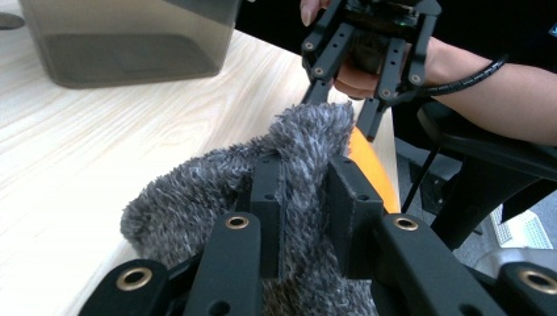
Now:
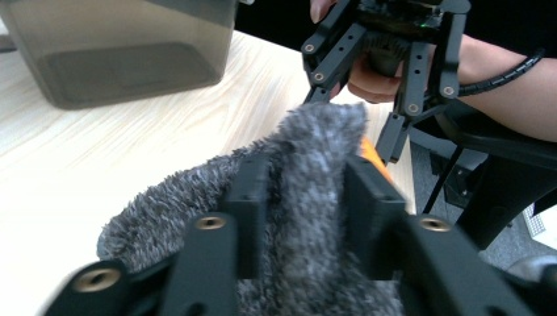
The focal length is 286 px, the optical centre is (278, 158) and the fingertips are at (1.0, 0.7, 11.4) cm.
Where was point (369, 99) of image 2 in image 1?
[355, 95]
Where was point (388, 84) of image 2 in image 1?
[370, 80]
